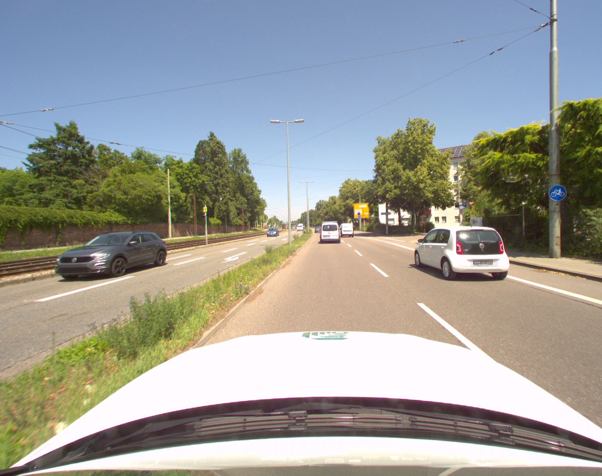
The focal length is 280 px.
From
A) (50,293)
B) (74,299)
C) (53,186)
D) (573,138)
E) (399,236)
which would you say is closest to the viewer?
(74,299)

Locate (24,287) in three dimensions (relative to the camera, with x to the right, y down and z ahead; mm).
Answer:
(-8034, 1409, 8997)

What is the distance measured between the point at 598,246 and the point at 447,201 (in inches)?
1137

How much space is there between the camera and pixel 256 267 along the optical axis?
9068 millimetres

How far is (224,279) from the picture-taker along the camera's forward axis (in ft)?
24.7

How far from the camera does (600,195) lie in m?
9.85

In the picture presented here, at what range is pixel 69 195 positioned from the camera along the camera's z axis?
44.1 metres

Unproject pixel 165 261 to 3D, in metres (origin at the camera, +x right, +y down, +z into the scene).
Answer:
(-6.05, 1.03, 13.39)

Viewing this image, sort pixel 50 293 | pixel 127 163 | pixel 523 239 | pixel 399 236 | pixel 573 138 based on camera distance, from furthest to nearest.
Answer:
1. pixel 127 163
2. pixel 399 236
3. pixel 523 239
4. pixel 573 138
5. pixel 50 293

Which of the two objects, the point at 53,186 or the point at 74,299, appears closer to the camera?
the point at 74,299

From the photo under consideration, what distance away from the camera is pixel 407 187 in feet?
113

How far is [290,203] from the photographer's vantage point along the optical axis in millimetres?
19677

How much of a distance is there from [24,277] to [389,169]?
3481 centimetres

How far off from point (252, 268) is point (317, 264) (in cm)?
291

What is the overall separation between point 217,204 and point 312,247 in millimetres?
52828

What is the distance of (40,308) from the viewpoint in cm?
625

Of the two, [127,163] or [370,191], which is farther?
[127,163]

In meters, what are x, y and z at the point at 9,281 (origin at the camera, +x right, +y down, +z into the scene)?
(-9.12, 1.31, 9.73)

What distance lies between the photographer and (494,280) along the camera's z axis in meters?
7.25

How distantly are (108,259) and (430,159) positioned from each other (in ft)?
120

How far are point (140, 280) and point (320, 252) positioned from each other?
924cm

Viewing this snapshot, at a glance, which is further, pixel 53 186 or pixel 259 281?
pixel 53 186

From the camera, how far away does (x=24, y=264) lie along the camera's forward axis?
15.0 metres
